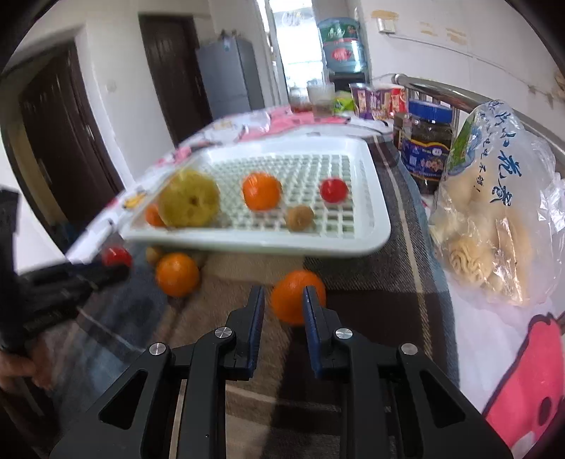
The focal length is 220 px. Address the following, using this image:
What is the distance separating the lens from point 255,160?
0.359m

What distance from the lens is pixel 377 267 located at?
0.175 meters

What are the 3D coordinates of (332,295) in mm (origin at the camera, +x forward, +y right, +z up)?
(164, 41, -47)

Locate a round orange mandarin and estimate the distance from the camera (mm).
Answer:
(295, 295), 123 mm

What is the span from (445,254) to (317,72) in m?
3.162

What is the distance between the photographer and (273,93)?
2494 millimetres

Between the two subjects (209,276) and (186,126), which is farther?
(186,126)

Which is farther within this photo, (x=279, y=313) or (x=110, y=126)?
(x=110, y=126)

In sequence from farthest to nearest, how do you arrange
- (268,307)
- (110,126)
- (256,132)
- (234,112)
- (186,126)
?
(234,112)
(186,126)
(110,126)
(256,132)
(268,307)

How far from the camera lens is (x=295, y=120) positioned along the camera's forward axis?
600 millimetres

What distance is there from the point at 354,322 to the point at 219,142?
0.571 m

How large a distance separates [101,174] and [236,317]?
6.567 ft

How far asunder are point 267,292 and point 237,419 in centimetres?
10.6

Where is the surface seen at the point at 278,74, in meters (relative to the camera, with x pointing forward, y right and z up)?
(2.391, -0.033, 2.222)

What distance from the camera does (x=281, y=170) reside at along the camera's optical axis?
31.5 cm

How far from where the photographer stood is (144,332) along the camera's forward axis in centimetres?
15.7

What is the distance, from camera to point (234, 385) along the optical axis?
4.74 inches

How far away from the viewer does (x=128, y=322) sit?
16.6cm
